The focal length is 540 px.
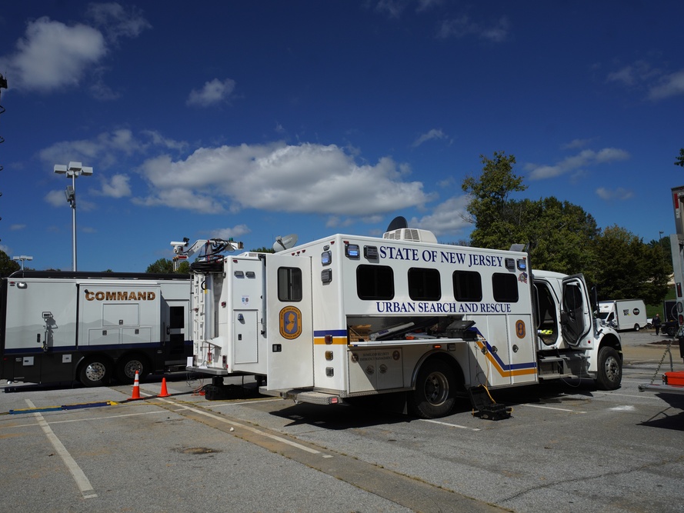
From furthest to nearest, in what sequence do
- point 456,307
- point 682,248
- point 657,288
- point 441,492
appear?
point 657,288
point 456,307
point 682,248
point 441,492

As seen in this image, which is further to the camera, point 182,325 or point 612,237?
point 612,237

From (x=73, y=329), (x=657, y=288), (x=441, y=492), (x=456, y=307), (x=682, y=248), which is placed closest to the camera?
(x=441, y=492)

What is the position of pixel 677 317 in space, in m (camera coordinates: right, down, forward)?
(4.95, 0.90, 8.13)

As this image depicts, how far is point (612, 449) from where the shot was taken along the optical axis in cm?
695

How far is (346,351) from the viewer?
8.21m

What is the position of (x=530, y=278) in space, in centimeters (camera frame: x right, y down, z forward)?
(381, 44, 1108)

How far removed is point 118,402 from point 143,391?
228 centimetres

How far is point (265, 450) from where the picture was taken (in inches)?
278

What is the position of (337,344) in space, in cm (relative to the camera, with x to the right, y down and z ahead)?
(-7, 134, 831)

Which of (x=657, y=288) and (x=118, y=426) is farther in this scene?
(x=657, y=288)

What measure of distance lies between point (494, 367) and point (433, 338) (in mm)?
1852

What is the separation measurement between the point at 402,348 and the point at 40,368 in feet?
35.2

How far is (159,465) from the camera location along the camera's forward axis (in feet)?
21.0

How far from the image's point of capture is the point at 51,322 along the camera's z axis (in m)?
14.5

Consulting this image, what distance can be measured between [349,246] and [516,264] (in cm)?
413

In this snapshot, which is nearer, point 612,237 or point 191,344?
point 191,344

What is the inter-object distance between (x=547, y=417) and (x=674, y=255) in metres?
3.29

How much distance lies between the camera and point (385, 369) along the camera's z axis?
28.2ft

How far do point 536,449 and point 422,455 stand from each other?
1.52 meters

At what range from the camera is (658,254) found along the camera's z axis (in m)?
47.1

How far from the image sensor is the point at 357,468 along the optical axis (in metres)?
6.17

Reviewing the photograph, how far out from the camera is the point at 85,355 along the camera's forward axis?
1498cm
